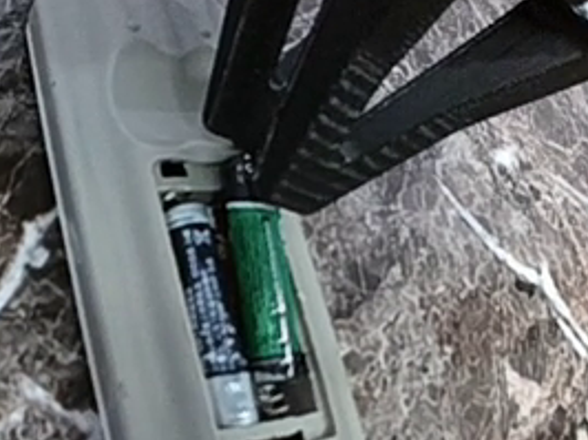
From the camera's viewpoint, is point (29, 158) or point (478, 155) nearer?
point (29, 158)

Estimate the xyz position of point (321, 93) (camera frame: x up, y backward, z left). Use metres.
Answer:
(0.019, -0.116, -0.004)

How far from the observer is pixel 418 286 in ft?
0.633

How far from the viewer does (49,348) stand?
134 mm

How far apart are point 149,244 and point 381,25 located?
0.056 m

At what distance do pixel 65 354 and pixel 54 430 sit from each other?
0.015 metres

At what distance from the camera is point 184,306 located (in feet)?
0.423

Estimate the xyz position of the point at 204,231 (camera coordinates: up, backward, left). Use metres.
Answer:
(-0.002, -0.137, 0.016)

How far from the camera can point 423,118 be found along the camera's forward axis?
130 millimetres

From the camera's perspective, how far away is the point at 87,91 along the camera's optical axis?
14.3 cm

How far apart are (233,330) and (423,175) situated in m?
0.100

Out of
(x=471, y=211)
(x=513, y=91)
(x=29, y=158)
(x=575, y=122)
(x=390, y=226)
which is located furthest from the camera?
(x=575, y=122)

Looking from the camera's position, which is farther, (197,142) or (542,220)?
(542,220)

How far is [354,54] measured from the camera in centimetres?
11.0

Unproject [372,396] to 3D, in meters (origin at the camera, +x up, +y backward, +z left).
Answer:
(-0.040, -0.169, -0.018)

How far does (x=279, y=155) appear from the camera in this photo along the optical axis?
126mm

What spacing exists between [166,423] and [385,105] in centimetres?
6.6

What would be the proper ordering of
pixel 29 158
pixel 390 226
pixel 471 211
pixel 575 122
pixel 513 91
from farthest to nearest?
1. pixel 575 122
2. pixel 471 211
3. pixel 390 226
4. pixel 29 158
5. pixel 513 91

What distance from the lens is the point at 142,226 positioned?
133mm

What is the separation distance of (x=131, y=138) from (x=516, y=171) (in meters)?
0.145

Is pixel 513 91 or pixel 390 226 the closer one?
pixel 513 91

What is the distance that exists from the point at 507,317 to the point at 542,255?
0.108ft

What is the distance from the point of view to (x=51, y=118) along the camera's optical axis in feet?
0.462
